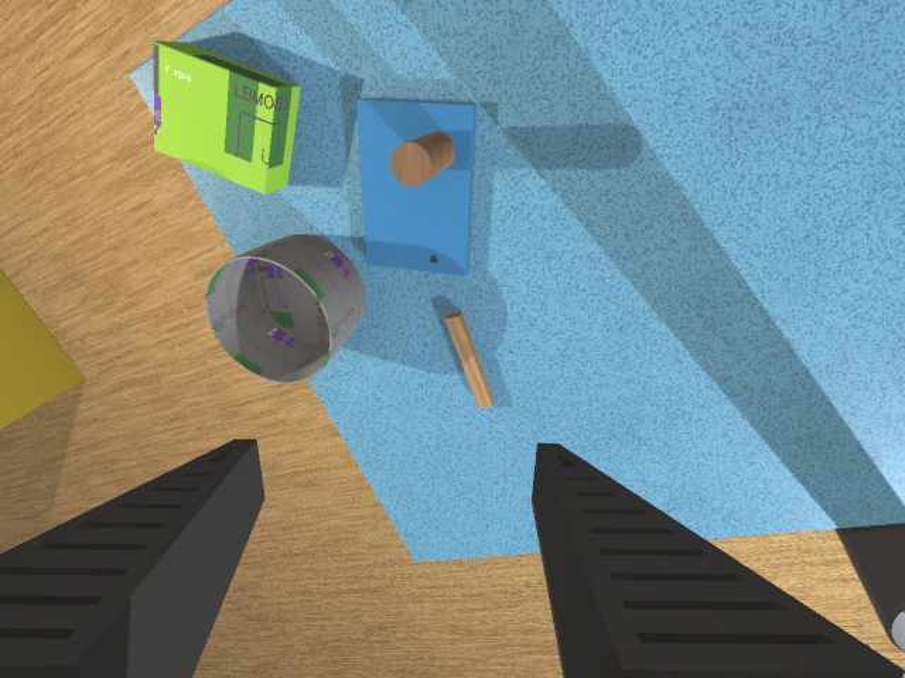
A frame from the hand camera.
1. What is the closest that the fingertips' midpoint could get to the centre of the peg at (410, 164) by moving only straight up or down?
0.075 meters
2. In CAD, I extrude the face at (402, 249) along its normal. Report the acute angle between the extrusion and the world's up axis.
0 deg
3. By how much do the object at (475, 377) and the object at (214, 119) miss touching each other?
0.159 meters
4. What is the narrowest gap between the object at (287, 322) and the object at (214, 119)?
0.035 meters
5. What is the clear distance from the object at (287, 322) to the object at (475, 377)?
0.070 meters
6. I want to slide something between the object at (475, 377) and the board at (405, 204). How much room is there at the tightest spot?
0.033 meters
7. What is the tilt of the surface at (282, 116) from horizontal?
90 deg
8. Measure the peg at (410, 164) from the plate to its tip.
0.056 meters
